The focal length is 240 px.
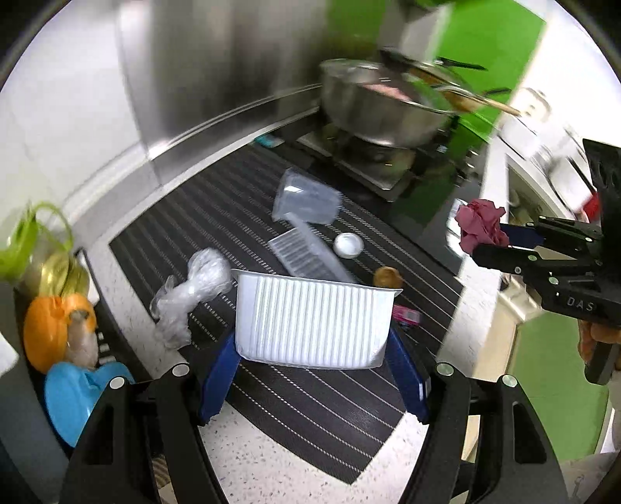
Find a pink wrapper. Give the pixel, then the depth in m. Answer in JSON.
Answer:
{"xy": [408, 316], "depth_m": 0.243}

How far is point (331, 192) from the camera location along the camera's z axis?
28.7 cm

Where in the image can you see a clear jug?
(307, 201)

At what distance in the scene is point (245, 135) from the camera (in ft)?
1.324

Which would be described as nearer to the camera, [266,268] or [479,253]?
[479,253]

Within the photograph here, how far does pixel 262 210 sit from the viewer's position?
316 mm

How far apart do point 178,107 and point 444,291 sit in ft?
1.541

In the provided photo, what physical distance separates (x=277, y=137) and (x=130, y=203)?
0.934 feet

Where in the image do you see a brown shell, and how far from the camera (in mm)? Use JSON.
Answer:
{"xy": [387, 277], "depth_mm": 277}

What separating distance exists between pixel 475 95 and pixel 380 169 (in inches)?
16.41

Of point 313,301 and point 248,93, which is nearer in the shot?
point 313,301

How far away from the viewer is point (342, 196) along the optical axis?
35.0 cm

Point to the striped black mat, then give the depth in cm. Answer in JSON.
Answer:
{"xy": [311, 392], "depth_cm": 21.5}

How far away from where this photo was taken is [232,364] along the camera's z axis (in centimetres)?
9.1

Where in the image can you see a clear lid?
(307, 256)

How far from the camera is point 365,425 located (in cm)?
20.2

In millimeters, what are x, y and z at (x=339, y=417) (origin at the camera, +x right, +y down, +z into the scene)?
(27, 157, 205)

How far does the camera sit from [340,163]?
0.374 metres

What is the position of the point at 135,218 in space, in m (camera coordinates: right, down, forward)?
(-0.268, -0.067, 0.285)

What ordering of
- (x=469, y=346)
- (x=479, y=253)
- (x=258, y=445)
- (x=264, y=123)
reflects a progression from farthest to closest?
1. (x=264, y=123)
2. (x=469, y=346)
3. (x=258, y=445)
4. (x=479, y=253)

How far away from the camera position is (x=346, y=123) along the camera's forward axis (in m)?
0.313

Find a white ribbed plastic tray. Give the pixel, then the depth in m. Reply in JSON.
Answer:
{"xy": [311, 318], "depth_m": 0.100}

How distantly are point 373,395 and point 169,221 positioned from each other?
1.112 feet
